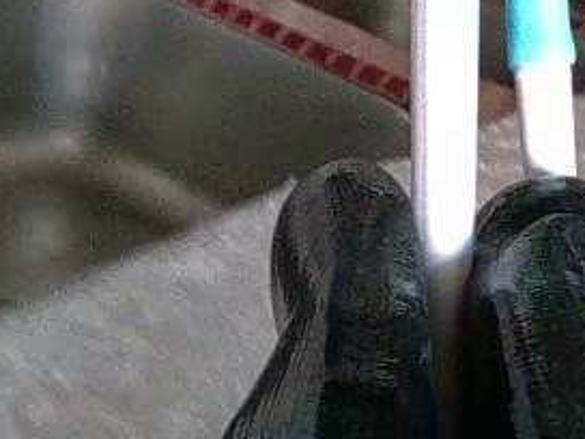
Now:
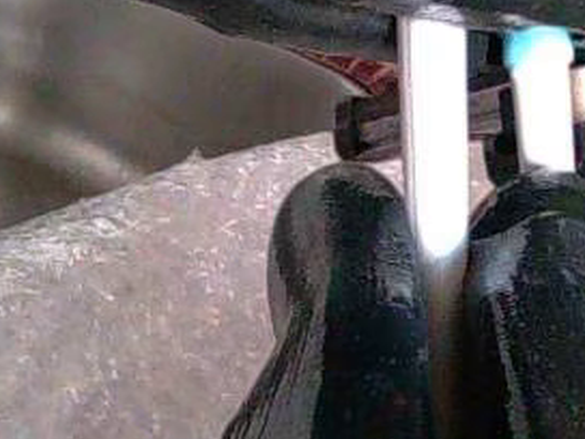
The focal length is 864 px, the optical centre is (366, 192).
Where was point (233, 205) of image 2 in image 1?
hidden
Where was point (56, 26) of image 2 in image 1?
[121, 59]
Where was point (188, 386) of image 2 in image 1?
hidden
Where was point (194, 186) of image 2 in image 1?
hidden
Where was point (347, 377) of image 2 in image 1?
on the gripper
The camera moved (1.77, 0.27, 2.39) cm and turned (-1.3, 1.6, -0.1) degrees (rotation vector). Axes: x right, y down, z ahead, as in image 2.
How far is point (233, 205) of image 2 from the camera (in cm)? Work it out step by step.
Match in image 1: hidden, so can't triangulate
Depth by eye ≈ 23.6 cm
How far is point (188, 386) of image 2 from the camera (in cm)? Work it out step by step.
Match in image 1: hidden, so can't triangulate
Depth by eye ≈ 17.1 cm
